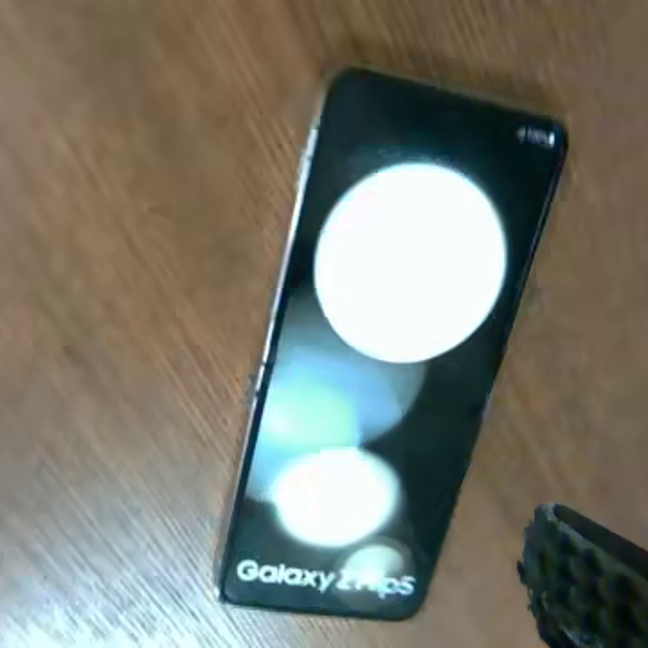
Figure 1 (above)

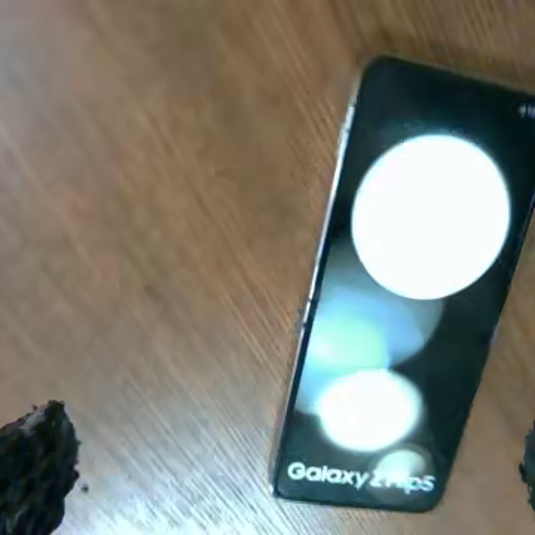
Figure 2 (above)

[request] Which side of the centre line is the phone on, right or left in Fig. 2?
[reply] Right.
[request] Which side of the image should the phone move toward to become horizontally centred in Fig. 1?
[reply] Left.
